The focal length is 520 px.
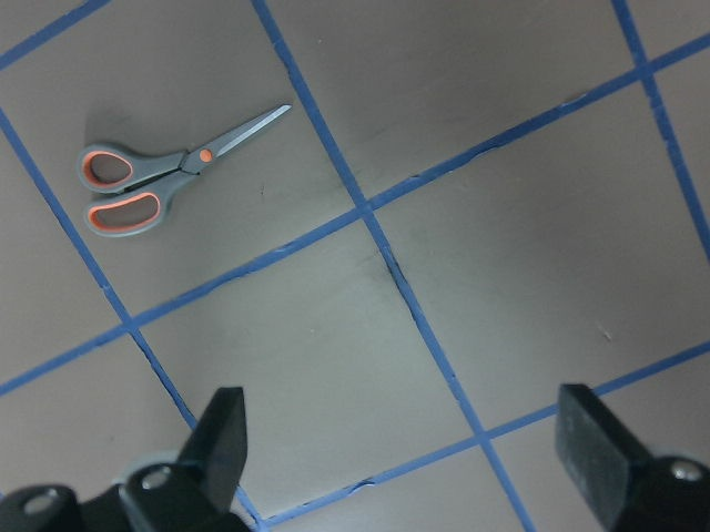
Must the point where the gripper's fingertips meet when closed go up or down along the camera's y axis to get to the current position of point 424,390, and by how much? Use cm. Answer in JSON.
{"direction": "down", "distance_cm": 7.5}

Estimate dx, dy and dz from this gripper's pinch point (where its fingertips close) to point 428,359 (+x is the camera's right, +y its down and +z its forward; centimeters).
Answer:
(4.6, 4.6, 30.1)

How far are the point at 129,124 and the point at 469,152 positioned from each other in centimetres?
27.7

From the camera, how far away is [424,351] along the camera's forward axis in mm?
458

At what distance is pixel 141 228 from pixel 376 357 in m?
0.230

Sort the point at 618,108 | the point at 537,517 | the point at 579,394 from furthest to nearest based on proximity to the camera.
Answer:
the point at 537,517 > the point at 618,108 > the point at 579,394

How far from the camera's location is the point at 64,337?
476 mm

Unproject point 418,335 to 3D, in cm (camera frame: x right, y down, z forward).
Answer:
(4.8, 6.2, 45.5)

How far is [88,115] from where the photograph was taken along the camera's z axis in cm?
42.3

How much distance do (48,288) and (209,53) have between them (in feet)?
0.834

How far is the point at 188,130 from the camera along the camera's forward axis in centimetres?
42.1

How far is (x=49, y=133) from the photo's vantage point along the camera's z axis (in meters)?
0.428

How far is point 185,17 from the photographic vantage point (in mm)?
399

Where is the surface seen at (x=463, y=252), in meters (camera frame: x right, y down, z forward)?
(0.083, -0.010, 0.433)

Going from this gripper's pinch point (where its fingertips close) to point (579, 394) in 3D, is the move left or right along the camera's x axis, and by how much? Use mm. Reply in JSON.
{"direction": "right", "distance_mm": 43}

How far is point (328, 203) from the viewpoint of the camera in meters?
0.430

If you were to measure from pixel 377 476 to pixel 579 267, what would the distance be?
267mm

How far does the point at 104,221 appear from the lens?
17.35 inches

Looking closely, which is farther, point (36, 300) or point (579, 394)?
point (36, 300)

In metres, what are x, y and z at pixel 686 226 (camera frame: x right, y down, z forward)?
(0.260, -0.031, 0.417)

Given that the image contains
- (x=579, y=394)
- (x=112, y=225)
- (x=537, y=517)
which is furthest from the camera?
(x=537, y=517)

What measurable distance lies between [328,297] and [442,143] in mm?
160

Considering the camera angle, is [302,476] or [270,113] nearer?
[270,113]

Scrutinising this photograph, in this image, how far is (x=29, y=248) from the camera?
0.455 metres

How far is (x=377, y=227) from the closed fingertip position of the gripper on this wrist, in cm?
28.2

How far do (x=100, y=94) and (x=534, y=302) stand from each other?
0.396 metres
